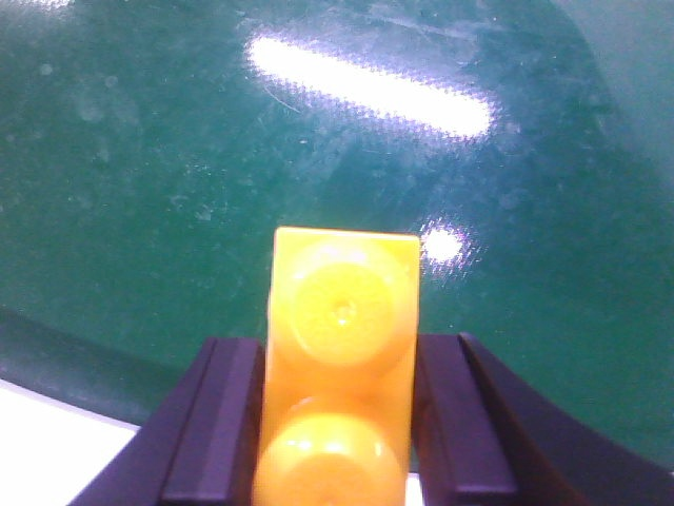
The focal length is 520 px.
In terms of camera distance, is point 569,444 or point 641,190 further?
point 641,190

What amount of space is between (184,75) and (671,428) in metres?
0.337

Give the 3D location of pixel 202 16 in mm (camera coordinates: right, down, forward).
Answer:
(-87, -144, 346)

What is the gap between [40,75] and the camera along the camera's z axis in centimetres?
32.5

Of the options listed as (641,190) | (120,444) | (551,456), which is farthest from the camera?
(641,190)

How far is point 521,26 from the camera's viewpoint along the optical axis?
352 mm

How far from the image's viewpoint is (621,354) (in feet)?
0.918

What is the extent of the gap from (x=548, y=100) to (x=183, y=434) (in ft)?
1.042

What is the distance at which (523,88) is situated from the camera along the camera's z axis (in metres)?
0.335

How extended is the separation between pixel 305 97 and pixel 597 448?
284mm

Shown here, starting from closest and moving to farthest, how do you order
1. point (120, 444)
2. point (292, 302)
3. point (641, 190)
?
point (292, 302) → point (120, 444) → point (641, 190)

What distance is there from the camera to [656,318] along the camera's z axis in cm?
28.7

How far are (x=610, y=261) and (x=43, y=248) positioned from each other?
1.026 feet

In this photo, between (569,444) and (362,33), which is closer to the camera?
(569,444)

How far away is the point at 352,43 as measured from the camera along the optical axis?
341 mm

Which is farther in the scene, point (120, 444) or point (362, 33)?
point (362, 33)

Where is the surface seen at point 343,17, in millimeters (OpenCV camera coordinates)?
(6, -145, 349)

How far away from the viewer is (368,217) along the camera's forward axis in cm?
30.2

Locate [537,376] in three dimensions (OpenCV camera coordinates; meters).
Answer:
(0.106, 0.074, 0.276)

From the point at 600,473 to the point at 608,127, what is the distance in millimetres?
309

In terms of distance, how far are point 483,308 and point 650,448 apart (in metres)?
0.104

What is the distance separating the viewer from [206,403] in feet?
0.295

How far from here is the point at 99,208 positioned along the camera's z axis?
296 mm
